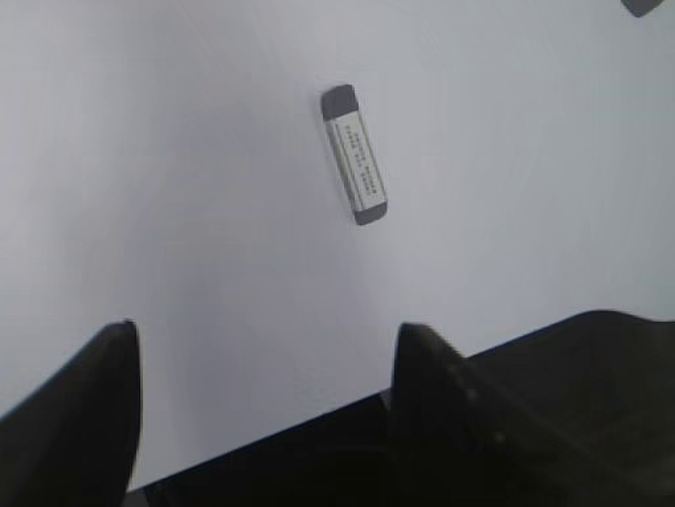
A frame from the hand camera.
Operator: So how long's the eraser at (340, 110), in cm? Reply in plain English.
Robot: Approximately 6.3 cm.
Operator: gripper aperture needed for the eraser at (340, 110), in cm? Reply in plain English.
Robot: Somewhere near 1.6 cm.
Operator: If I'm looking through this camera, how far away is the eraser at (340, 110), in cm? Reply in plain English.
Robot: Approximately 28.9 cm.
